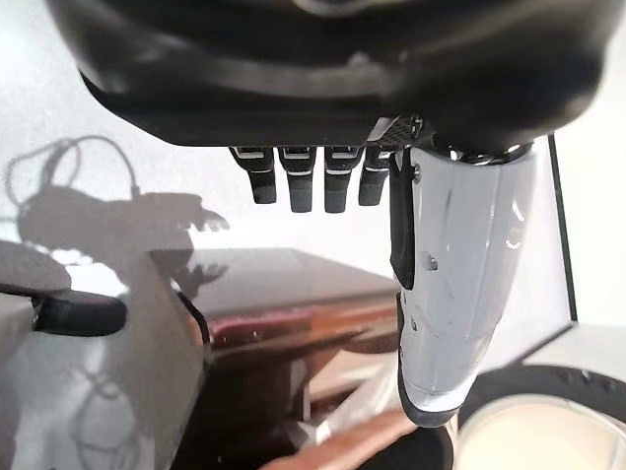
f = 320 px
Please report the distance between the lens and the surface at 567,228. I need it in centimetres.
152.3 cm

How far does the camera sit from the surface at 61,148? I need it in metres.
0.503 m

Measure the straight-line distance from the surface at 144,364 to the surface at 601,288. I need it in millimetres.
1903 mm

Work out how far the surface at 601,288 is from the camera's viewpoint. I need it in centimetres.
148.1 cm

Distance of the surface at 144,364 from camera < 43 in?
yes

